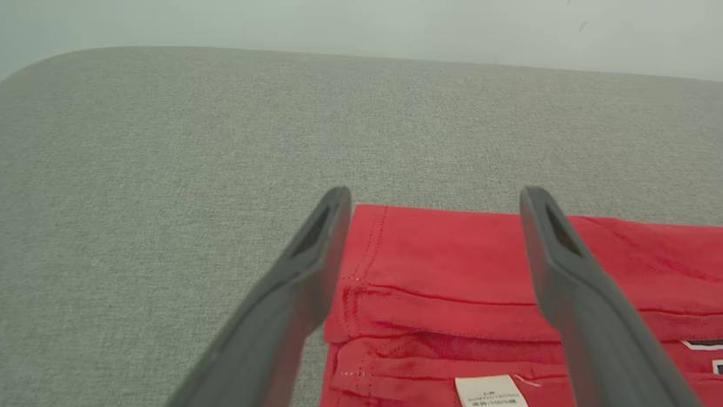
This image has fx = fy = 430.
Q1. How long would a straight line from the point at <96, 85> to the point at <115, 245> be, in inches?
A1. 8.0 inches

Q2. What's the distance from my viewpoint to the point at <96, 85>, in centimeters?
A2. 38.9 centimeters

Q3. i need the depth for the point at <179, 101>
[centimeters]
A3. 36.1 centimeters

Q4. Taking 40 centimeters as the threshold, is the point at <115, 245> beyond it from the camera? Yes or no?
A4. no

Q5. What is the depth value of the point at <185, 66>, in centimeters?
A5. 40.9 centimeters

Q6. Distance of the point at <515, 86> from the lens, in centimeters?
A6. 39.4 centimeters

